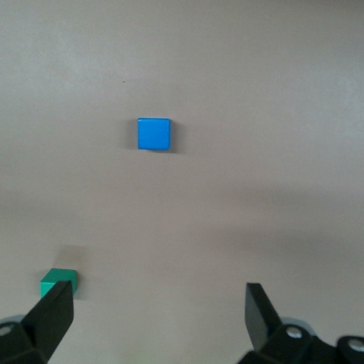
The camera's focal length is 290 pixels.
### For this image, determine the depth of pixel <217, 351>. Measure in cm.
roughly 62.1 centimetres

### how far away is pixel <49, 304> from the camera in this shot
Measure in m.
roughly 0.125 metres

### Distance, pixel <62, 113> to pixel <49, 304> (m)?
roughly 0.448 metres

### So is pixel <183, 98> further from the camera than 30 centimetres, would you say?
yes

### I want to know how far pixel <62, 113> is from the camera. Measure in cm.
roughly 51.0 centimetres

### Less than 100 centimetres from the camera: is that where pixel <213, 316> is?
yes

